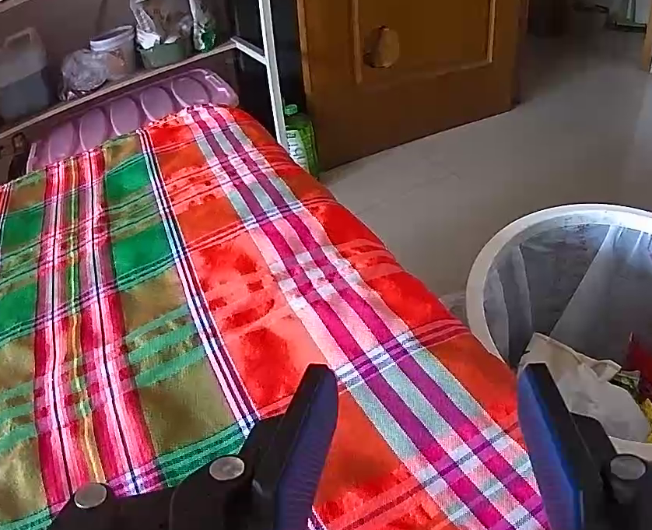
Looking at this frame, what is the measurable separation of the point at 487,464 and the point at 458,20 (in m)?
1.40

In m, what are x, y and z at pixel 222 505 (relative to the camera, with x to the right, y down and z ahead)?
(-0.019, 0.039, 0.071)

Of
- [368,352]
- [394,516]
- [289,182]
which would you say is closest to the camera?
[394,516]

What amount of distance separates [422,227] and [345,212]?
84.0 cm

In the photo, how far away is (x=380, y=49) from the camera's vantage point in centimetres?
122.1

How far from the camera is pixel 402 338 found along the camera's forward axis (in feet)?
0.75

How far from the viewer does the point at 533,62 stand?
2002 millimetres

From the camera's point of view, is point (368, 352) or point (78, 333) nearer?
point (368, 352)

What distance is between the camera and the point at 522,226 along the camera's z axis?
0.35m

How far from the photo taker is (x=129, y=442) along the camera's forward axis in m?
0.20

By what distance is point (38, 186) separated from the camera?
0.41 metres

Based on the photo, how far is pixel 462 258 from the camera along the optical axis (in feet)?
3.42

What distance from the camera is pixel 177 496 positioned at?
7.3cm

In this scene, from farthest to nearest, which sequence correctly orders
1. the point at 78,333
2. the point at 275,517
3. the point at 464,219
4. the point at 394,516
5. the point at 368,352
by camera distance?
the point at 464,219
the point at 78,333
the point at 368,352
the point at 394,516
the point at 275,517

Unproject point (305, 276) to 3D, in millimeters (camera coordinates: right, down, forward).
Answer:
(-12, 7, 271)

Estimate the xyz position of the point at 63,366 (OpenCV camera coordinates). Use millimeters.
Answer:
(-154, 57, 242)

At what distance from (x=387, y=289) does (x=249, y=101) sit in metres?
1.21

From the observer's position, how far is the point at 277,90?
1.05m

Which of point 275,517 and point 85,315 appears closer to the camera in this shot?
point 275,517

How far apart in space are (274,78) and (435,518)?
1.02 metres

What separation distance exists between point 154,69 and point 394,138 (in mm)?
737

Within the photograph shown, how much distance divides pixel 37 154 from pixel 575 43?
2697mm
